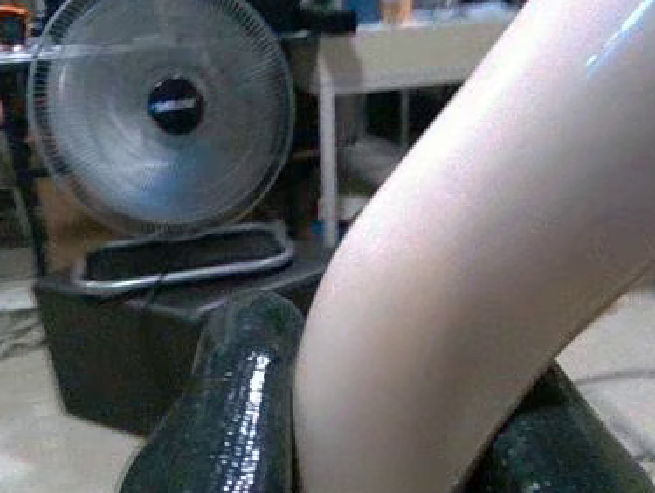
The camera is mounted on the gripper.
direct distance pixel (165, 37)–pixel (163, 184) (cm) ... 23.3
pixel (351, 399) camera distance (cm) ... 6.4
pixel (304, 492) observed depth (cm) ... 6.8
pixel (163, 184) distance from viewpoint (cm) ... 116.3
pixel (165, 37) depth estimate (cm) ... 114.1
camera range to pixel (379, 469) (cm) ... 6.5
